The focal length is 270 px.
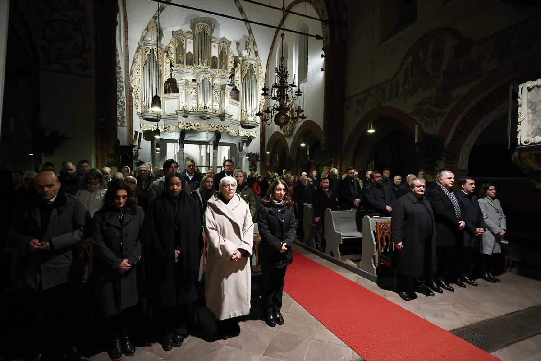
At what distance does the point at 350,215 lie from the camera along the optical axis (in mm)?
5516

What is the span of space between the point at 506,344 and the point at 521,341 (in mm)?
227

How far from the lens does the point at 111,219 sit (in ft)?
7.45

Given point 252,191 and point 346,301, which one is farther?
point 252,191

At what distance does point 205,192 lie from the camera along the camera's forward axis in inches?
179

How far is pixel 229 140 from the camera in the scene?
16781mm

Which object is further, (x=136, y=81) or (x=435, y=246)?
(x=136, y=81)

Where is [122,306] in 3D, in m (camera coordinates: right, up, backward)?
(-1.25, -1.06, -2.25)

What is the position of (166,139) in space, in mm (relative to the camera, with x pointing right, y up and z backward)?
(-6140, 2411, -15734)

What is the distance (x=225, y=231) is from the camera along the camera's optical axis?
8.50 feet

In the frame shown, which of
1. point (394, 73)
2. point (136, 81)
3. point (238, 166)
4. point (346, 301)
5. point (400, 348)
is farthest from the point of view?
point (238, 166)

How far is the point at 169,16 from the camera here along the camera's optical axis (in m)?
14.9

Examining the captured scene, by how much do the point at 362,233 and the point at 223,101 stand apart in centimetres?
1209

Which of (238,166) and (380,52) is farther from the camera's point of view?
(238,166)

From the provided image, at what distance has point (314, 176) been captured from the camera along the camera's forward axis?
400 inches

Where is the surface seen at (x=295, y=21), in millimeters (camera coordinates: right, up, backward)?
(1303, 8252, -13867)

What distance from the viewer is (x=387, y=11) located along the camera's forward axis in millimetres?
8859

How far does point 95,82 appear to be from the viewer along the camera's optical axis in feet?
21.6

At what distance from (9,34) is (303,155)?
11760 mm

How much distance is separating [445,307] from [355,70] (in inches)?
344

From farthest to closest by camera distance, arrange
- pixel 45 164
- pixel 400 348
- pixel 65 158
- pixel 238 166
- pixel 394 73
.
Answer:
pixel 238 166
pixel 394 73
pixel 65 158
pixel 45 164
pixel 400 348

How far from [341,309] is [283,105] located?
6.66 metres

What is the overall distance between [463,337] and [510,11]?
6268 mm
